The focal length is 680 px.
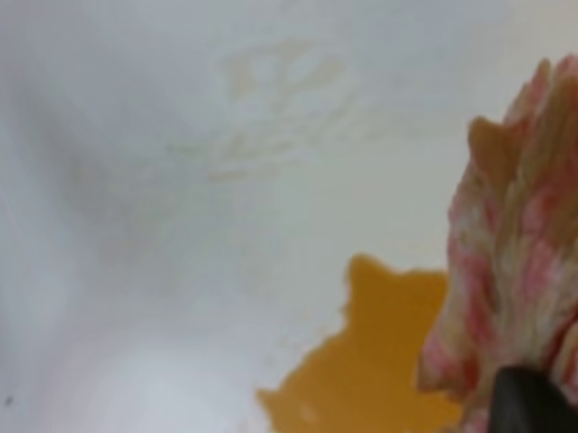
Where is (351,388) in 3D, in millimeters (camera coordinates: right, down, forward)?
(27, 74, 292)

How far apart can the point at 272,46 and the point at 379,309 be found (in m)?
0.139

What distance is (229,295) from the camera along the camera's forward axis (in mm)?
331

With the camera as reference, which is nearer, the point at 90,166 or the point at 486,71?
the point at 486,71

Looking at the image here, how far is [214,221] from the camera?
34.1cm

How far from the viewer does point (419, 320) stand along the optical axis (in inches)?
11.12

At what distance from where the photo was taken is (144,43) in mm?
380

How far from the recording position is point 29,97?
16.67 inches

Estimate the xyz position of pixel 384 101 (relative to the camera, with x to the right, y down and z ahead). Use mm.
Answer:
(42, -51, 306)

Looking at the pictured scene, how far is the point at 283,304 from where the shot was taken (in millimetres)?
316

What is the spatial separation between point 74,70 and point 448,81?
22.6cm

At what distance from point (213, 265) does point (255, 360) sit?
0.172 ft

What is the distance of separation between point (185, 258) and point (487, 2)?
18.3 cm

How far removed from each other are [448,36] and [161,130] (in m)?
0.156

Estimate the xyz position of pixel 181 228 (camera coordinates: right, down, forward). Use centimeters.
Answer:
(-5.6, 0.6, 35.1)

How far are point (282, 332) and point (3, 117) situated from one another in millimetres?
245

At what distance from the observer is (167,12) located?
1.229 feet

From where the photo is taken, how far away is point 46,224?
403 mm

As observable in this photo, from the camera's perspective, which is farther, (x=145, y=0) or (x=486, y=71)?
(x=145, y=0)

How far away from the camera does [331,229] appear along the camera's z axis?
310 mm
